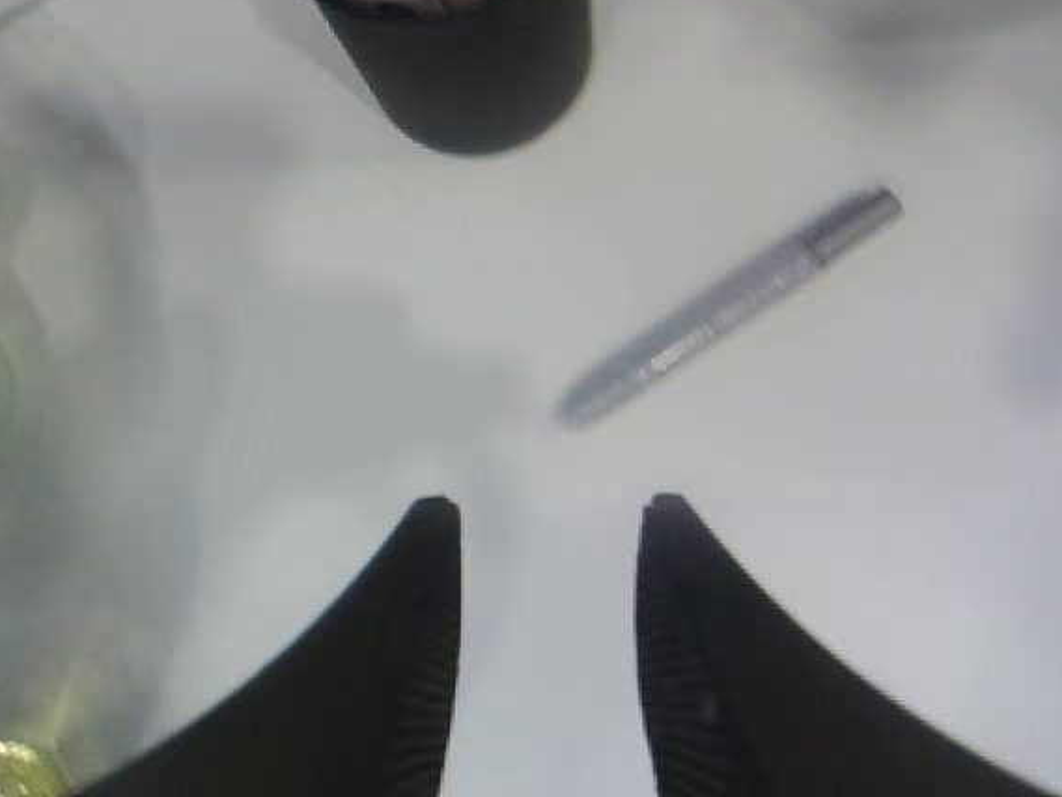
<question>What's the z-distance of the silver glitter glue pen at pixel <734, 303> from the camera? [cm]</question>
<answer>30.1</answer>
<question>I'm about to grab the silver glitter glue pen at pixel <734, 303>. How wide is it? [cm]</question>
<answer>1.7</answer>
